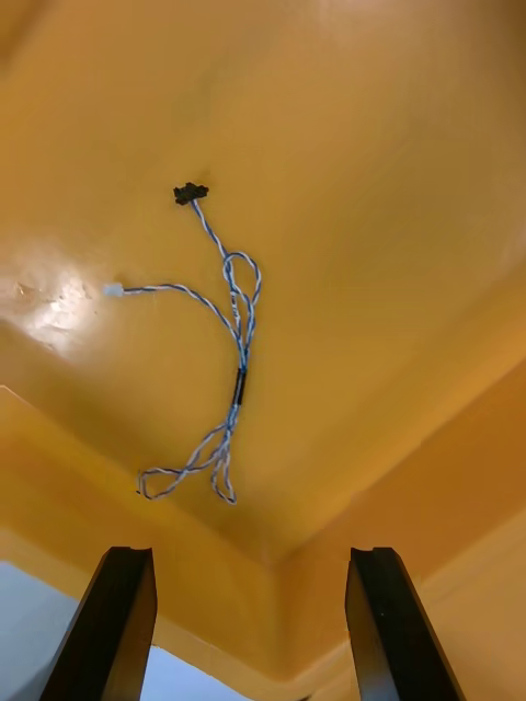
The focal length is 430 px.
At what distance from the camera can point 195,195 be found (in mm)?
186

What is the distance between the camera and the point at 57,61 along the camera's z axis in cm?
17.0

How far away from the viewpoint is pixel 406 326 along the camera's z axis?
0.217 meters

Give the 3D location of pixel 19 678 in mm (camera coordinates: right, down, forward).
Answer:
(-160, 224, 292)

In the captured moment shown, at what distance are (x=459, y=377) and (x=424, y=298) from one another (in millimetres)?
50

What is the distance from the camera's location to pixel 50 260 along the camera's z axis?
0.196m

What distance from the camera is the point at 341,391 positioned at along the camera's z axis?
22.7cm

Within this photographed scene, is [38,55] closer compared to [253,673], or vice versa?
[38,55]

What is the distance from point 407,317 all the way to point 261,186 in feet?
0.311

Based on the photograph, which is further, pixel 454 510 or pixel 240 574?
pixel 240 574

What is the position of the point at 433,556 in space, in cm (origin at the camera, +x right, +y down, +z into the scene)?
(8.3, 9.6, 19.8)

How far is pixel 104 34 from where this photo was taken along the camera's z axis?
0.549ft

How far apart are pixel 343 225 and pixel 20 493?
18.3 cm

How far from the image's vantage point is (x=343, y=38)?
17.2cm

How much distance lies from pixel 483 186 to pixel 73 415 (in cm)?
22.7

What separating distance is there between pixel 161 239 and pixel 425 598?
0.204 m

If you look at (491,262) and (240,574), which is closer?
(491,262)

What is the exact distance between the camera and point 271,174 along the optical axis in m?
0.189

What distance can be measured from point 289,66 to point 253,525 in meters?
0.234

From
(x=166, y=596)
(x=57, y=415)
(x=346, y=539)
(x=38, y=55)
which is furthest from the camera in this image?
(x=346, y=539)

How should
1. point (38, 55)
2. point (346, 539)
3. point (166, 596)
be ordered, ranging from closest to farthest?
1. point (38, 55)
2. point (166, 596)
3. point (346, 539)

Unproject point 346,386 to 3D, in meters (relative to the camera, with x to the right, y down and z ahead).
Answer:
(0.049, 0.019, 0.226)

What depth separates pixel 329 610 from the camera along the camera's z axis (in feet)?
0.724
